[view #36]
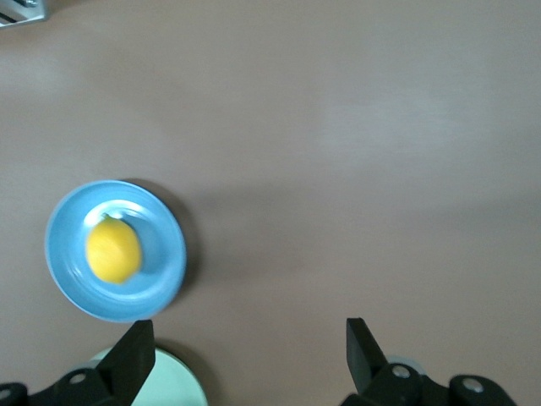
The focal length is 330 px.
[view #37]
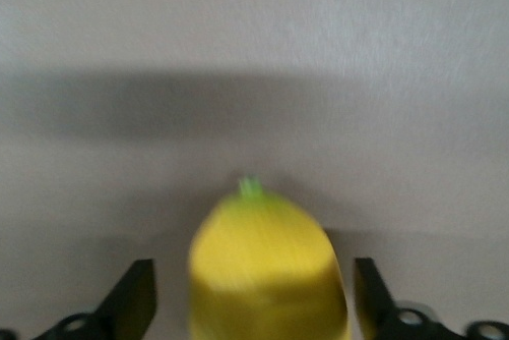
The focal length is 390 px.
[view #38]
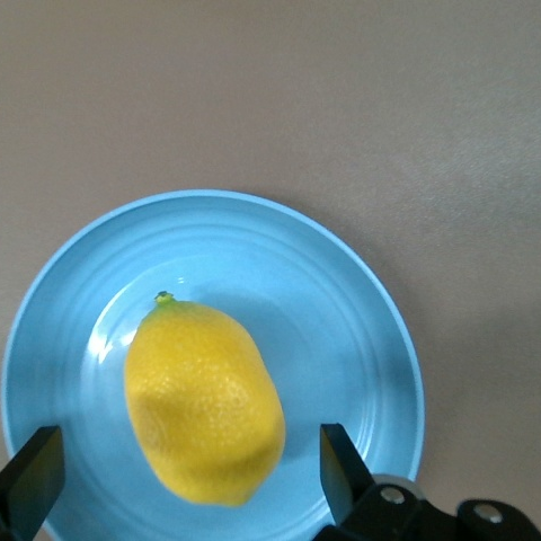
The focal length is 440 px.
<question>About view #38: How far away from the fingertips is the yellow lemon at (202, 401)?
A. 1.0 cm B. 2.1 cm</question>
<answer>B</answer>
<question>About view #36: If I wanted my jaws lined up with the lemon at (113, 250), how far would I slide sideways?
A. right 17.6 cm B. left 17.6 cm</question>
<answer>B</answer>
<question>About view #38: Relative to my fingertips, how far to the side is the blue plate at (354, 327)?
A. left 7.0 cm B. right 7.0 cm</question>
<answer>B</answer>
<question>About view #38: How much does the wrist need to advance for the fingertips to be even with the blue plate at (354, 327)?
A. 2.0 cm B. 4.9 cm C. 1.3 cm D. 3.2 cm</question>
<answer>D</answer>
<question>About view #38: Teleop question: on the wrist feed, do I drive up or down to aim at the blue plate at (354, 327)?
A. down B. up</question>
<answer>B</answer>
